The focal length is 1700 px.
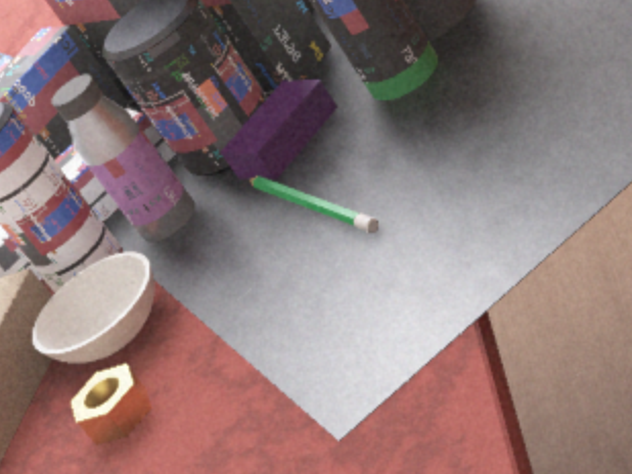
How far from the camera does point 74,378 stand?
3.401 feet

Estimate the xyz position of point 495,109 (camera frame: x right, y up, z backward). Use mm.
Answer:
(107, 76, -1012)

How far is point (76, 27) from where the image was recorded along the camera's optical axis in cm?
126.4

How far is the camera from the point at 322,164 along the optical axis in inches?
42.27

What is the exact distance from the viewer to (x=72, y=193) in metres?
1.084

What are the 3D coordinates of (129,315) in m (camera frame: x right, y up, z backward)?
(-0.110, -0.047, -1.007)

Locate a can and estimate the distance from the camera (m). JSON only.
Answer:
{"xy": [185, 76], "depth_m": 1.093}

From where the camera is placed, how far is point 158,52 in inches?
42.57

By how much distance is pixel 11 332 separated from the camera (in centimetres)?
104.3

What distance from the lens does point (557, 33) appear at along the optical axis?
1.041 metres

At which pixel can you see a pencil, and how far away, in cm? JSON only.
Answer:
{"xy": [318, 205], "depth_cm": 102.0}

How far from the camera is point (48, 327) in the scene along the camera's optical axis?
3.467ft
